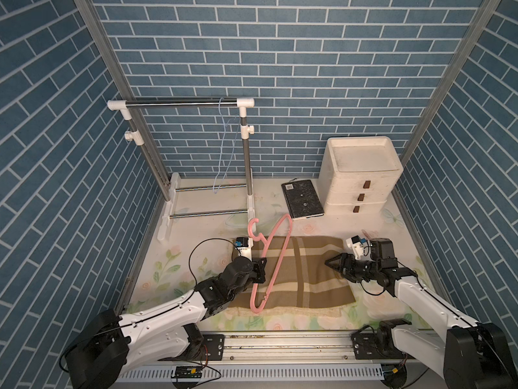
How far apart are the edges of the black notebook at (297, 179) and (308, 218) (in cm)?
21.9
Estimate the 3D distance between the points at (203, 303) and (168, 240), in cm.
51.8
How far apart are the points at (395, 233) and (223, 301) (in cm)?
80.2
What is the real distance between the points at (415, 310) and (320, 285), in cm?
34.3
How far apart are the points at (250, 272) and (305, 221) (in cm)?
49.9
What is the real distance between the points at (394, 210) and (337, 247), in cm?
38.3
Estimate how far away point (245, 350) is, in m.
0.75
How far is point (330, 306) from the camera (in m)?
0.80
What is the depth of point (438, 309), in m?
0.49
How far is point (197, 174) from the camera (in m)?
1.25
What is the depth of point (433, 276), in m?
0.96
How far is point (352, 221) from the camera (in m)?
1.07
